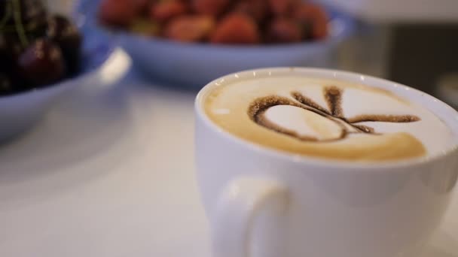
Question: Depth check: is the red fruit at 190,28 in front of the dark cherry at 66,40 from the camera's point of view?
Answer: no

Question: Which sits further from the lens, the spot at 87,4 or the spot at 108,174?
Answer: spot at 87,4

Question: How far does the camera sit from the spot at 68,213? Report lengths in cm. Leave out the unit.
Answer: 27.7

